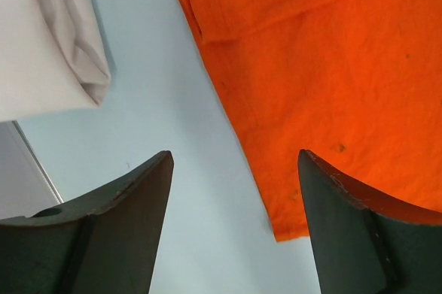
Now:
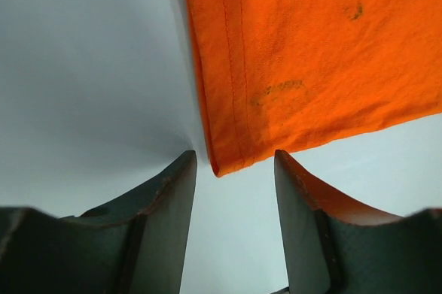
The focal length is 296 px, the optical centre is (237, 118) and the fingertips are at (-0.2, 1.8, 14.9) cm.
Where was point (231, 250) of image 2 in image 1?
out of view
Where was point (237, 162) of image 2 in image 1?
[285, 234]
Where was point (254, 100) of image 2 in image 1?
[291, 197]
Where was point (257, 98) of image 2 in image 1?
[292, 196]
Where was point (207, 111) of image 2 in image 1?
[264, 201]
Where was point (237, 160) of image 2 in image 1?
[285, 233]
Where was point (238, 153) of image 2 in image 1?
[286, 228]
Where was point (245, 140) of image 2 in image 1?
[289, 221]
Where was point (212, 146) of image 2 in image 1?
[271, 221]
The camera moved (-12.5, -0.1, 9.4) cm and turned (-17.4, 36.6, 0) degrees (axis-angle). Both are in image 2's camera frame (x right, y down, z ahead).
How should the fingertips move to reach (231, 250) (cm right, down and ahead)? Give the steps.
In image 1: out of view, so can't triangulate
Depth ≈ 22.5 cm
Right of the camera ≈ -0.4 cm
Down from the camera ≈ 10.2 cm
Offset = (right, down, depth) - fingertips = (-0.4, 10.2, 22.5) - (-0.2, 1.8, 14.9) = (-0.2, 8.4, 7.6) cm
Between the fingers? no
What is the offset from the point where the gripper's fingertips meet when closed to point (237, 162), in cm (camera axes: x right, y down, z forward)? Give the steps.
In image 1: (285, 234)
Lens distortion: small
Corrected for the turn = (285, 234) rotated by (17.4, -36.6, 0) degrees = (86, 143)
Parallax in x = 86 - 237 = -151 px
Pixels from centre = 86 - 237 = -151 px
Depth = (focal length × move right - pixels from centre × move ahead) / parallax = (296 × (-12.5) - (-151) × 9.4) / (-151) = (-3700 - (-1419.4)) / (-151) = -2280.6 / (-151) = 15.1 cm
Right of the camera = (x - centre x) × depth / focal length = (237 - 237) × 15.1 / 296 = 0.0 cm
Down from the camera = (y - centre y) × depth / focal length = (162 - 118) × 15.1 / 296 = 2.2 cm
Offset = (right, down, depth) - fingertips = (0.0, 2.2, 15.1) - (-0.2, 1.8, 14.9) = (0.2, 0.4, 0.2) cm
Between the fingers? yes
